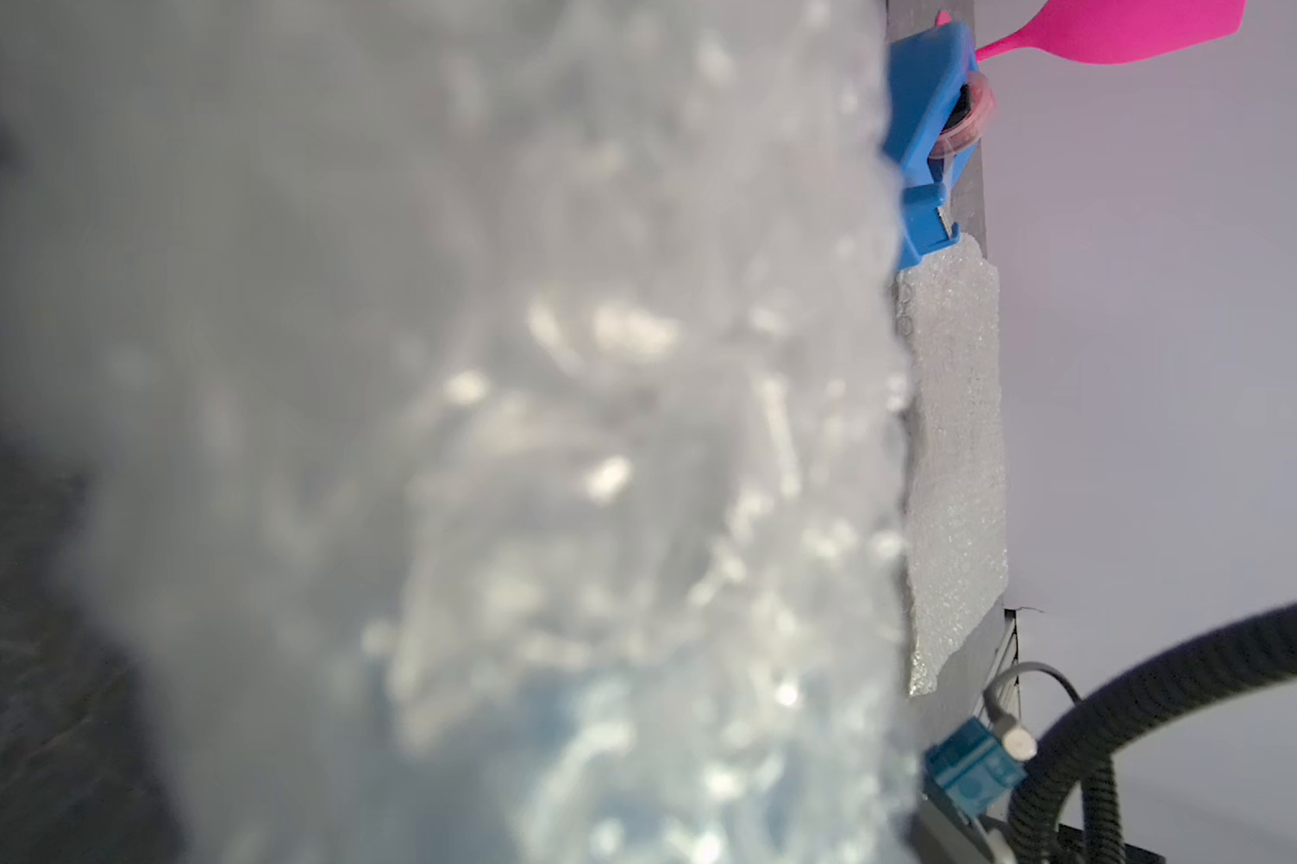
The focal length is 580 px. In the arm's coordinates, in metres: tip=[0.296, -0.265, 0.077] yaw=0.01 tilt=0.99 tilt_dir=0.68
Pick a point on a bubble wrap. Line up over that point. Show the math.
Bubble wrap: at (943, 291)
Spot straight below the gripper: (449, 710)
Error right in the image ≈ 0.380 m
Error up in the image ≈ 0.190 m
Image right, in the arm's axes = (cos(yaw), sin(yaw)) = (cos(0.01), sin(0.01)) = (1.000, 0.010)
Image up, in the arm's axes = (-sin(yaw), cos(yaw)) = (-0.010, 1.000)
Move = error right · image right + error up · image up = 0.380 · (1.000, 0.010) + 0.190 · (-0.010, 1.000) = (0.378, 0.194) m
Target = tip + move = (0.296, -0.265) + (0.378, 0.194) = (0.674, -0.071) m
Distance to move = √(0.378² + 0.194²) = 0.425 m
Lined up to begin with (within 0.02 m)? 0.425 ≥ 0.02, so no
